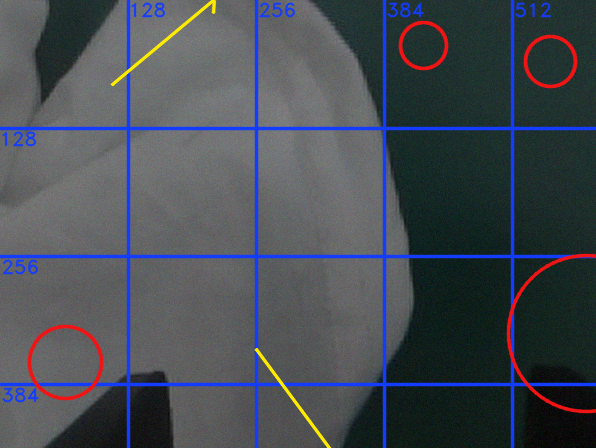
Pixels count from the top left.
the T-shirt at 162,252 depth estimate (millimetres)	187
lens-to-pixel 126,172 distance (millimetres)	183
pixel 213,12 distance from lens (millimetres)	184
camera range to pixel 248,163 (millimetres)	178
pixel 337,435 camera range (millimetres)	182
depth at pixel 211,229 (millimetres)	182
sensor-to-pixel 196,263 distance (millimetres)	185
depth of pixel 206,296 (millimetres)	186
